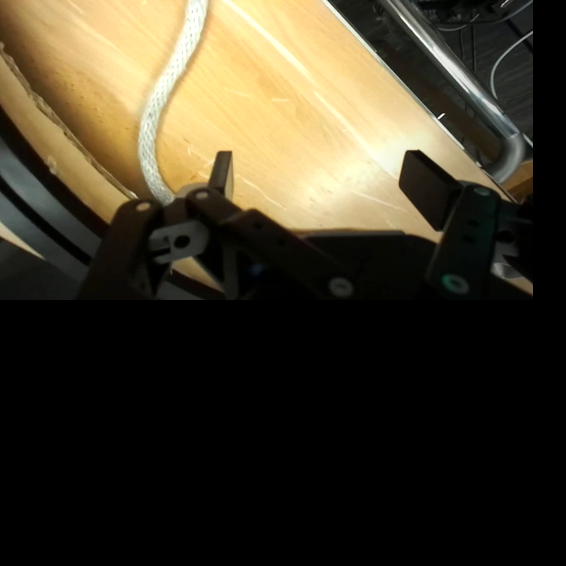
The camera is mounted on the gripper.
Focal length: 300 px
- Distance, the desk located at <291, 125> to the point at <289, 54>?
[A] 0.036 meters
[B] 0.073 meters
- B
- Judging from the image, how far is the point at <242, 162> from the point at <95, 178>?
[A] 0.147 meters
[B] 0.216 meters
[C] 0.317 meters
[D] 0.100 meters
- A
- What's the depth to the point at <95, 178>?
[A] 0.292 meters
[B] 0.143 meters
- A
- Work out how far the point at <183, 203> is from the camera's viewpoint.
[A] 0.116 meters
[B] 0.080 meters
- A
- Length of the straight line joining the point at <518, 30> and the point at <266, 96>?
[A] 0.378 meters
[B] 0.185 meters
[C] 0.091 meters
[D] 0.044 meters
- A
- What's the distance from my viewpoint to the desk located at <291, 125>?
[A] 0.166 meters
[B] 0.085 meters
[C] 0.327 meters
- C
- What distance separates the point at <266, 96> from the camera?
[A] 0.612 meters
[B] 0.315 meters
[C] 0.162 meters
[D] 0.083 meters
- B
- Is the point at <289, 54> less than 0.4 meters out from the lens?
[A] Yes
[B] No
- A
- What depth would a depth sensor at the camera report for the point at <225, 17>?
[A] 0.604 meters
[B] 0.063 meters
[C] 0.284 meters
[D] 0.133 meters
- C
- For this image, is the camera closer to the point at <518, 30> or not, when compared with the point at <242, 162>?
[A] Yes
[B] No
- B
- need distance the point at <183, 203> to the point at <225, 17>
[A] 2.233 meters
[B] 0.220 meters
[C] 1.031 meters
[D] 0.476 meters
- B
